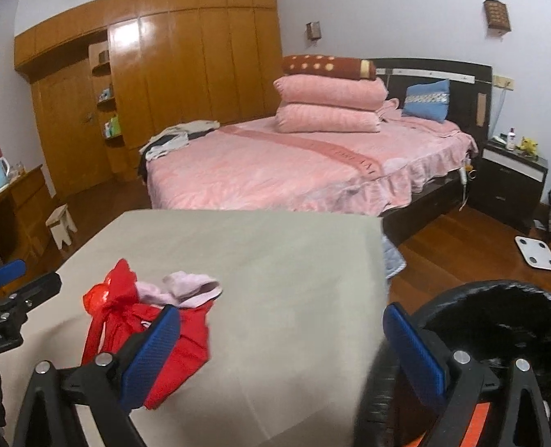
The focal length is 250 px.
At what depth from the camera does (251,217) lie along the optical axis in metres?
0.464

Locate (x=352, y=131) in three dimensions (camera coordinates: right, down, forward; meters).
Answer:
(0.419, -0.507, 1.273)

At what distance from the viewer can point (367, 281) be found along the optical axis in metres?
0.290

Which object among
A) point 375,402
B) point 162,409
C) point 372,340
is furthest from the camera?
point 372,340

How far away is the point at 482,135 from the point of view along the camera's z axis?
1307mm

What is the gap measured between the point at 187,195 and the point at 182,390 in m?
0.601

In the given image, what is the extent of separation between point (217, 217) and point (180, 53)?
3.074 meters

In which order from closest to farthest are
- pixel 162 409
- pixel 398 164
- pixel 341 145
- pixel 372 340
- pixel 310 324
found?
pixel 162 409
pixel 372 340
pixel 310 324
pixel 398 164
pixel 341 145

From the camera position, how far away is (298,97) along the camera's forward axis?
1278 millimetres

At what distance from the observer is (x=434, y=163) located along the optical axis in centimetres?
107.9

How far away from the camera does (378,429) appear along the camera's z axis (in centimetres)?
12.3

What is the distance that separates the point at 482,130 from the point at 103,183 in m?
4.330

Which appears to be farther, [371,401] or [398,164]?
[398,164]

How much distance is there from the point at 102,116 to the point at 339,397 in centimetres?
357.2

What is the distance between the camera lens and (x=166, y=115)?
2729mm

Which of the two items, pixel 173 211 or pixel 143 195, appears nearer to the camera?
pixel 173 211

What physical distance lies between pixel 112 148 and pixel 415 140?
328.5cm

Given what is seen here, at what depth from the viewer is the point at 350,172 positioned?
82.4 cm

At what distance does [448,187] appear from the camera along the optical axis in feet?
3.875

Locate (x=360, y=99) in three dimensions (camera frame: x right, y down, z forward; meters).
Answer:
(0.448, -0.668, 1.185)

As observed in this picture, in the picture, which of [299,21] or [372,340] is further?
[299,21]

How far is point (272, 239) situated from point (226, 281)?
10.7 centimetres

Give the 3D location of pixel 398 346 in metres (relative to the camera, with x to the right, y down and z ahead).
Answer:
(0.050, 0.049, 0.085)
